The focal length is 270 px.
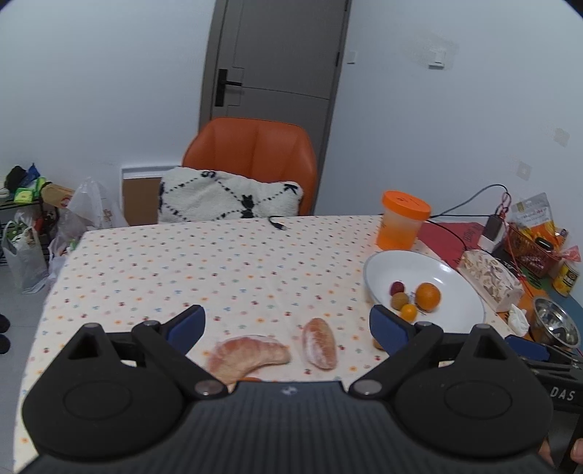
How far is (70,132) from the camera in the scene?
109.6 cm

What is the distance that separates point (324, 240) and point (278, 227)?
9.0 cm

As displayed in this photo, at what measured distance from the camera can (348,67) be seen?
4.692 ft

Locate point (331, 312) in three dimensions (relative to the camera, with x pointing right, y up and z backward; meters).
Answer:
(0.055, -0.089, -0.344)

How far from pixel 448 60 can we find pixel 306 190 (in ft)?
2.83

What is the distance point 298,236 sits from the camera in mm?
506

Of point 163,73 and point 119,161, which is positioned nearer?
point 163,73

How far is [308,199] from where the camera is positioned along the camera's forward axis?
2.907 ft

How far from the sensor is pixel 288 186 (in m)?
0.86

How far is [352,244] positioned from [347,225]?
0.09m

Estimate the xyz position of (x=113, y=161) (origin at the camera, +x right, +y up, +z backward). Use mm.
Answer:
(-1040, 488, -1315)

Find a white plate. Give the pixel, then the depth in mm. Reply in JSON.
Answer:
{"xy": [456, 317], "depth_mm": 344}

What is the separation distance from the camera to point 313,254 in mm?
461

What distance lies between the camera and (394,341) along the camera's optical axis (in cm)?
11.1

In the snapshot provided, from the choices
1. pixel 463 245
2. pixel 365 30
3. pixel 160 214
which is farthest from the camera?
pixel 365 30

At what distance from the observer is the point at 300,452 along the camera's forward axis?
4.0 centimetres

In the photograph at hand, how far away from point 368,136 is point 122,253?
53.93 inches

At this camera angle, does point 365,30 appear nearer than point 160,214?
No

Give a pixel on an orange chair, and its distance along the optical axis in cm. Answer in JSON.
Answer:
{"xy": [251, 164], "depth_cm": 93.5}

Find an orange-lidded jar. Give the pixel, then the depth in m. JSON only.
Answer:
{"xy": [402, 224], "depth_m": 0.468}
